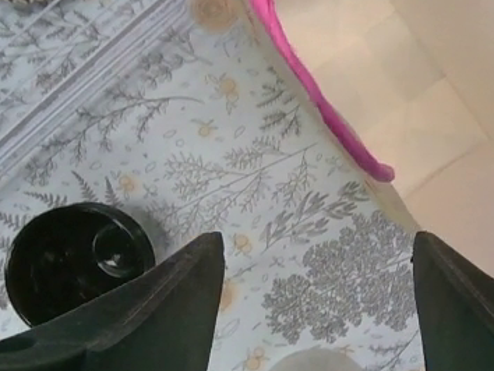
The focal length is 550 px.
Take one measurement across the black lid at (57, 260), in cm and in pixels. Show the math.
Real size ~ 8.9 cm
Edges: (6, 286), (136, 221)
Apparent size = sqrt((136 - 6)**2 + (286 - 221)**2) = 145 px
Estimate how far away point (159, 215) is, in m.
0.46
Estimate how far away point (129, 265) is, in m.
0.43
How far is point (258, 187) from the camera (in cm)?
46.5
